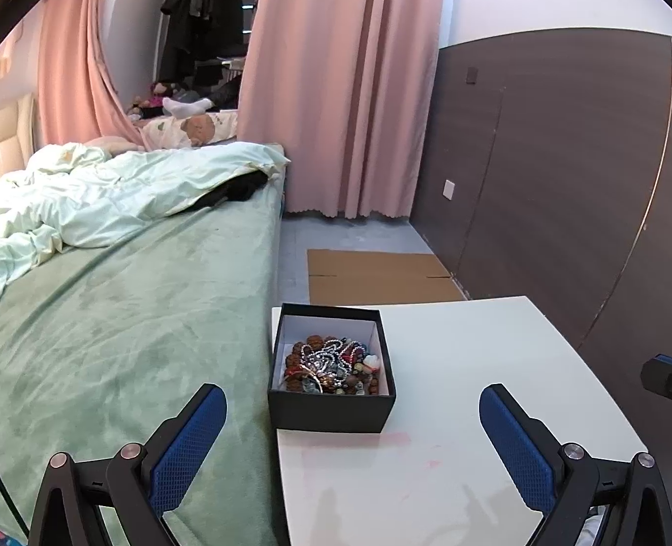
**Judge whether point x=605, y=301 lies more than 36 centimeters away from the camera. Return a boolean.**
True

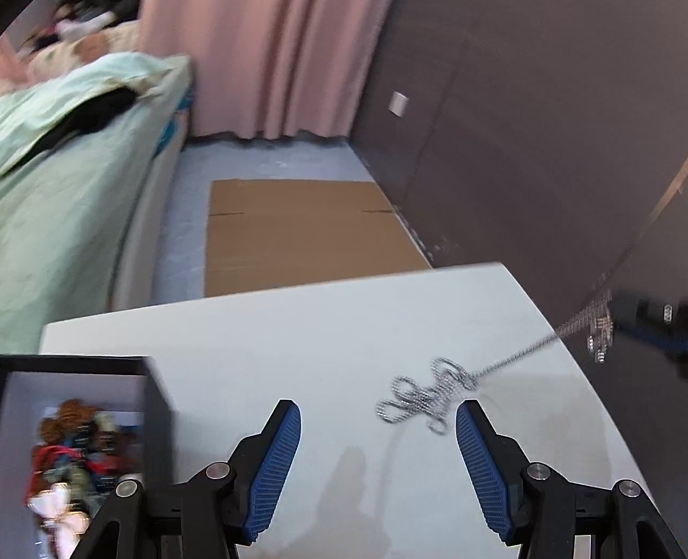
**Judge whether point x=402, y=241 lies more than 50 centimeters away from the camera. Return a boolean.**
True

